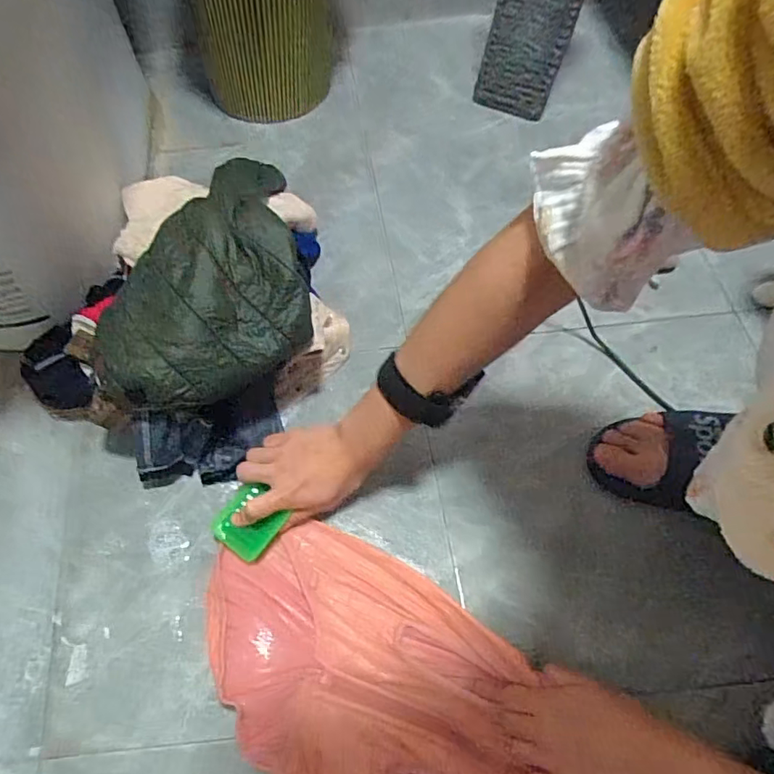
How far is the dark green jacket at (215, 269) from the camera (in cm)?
52.1
